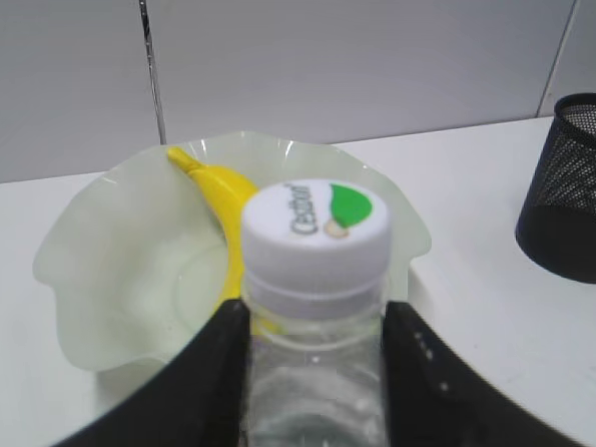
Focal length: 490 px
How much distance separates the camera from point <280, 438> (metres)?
0.112 m

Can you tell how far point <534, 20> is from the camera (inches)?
17.9 in

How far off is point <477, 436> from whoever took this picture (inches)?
2.7 in

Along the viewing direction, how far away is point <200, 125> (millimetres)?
425 mm

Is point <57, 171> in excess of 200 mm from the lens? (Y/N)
Y

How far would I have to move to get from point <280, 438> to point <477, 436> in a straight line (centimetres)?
5.6 cm

